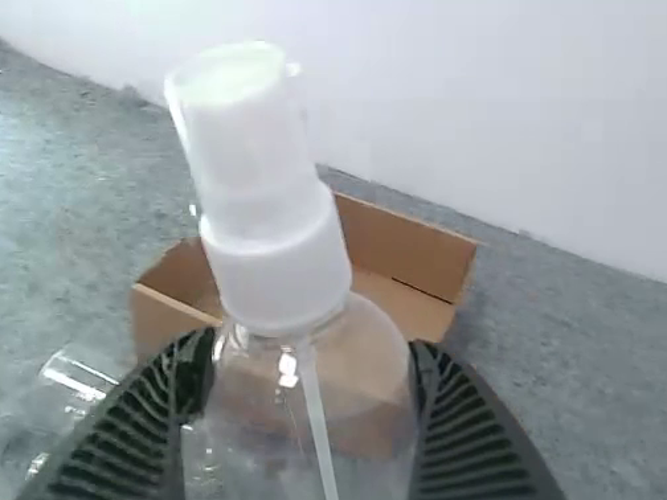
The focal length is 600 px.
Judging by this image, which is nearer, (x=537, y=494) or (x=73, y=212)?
(x=537, y=494)

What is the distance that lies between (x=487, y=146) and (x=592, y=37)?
0.368 ft

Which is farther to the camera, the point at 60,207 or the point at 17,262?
the point at 60,207

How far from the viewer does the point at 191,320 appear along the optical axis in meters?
0.304

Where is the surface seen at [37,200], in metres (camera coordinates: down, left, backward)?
(-0.038, 0.228, -0.455)

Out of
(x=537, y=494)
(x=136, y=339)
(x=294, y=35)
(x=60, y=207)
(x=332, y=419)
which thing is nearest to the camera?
(x=537, y=494)

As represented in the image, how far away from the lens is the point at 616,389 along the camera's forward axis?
386 mm

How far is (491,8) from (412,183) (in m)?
0.164

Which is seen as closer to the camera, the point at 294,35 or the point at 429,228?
the point at 429,228

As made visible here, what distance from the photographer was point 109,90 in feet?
2.085

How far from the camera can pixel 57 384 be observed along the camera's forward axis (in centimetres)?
32.3

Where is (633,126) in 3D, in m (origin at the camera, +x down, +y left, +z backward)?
(-0.092, -0.222, -0.447)

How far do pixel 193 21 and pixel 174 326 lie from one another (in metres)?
0.363

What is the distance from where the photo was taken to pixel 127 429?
0.307 ft

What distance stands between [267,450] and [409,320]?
287 mm

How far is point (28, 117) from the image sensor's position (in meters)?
0.562

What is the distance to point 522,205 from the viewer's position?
51.4 cm

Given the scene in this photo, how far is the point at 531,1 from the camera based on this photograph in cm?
43.3

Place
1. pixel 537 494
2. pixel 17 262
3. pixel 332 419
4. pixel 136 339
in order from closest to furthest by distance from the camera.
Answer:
pixel 537 494
pixel 332 419
pixel 136 339
pixel 17 262

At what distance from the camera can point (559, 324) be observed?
1.415ft

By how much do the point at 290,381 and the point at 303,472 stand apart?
0.023 meters

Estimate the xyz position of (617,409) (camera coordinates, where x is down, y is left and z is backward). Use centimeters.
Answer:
(9.7, -17.3, -37.3)

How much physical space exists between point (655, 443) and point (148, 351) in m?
0.296
